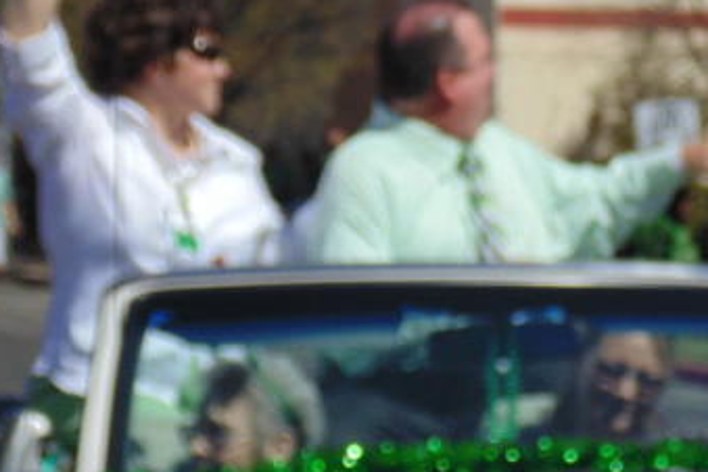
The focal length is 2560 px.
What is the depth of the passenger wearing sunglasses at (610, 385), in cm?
417.6
